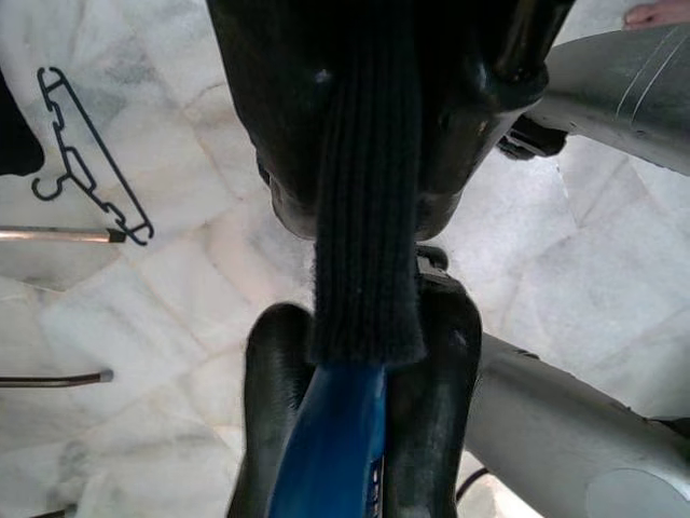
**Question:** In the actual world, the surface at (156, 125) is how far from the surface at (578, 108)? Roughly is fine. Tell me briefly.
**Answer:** ~0.71 m

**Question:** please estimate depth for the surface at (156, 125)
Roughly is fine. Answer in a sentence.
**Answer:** I'd say 0.78 m.

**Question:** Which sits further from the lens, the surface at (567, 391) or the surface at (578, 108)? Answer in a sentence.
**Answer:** It's the surface at (578, 108).

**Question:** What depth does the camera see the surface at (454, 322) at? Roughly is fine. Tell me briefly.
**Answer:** Maybe 0.08 m.

